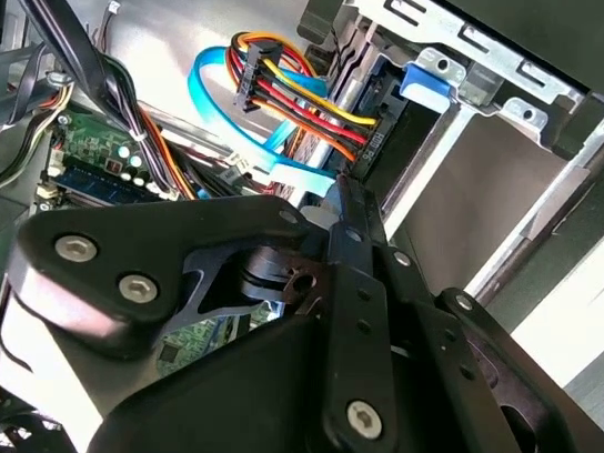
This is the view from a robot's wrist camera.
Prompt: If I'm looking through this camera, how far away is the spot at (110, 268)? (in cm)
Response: Depth: 7.4 centimetres.

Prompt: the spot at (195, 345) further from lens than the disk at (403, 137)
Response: yep

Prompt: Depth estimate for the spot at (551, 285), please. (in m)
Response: Roughly 0.166 metres from the viewpoint.

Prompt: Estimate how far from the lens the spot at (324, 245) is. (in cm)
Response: 11.9 centimetres or so.

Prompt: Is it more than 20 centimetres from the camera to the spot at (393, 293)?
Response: nope

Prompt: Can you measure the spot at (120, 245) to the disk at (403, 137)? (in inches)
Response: Somewhere around 4.5 inches.

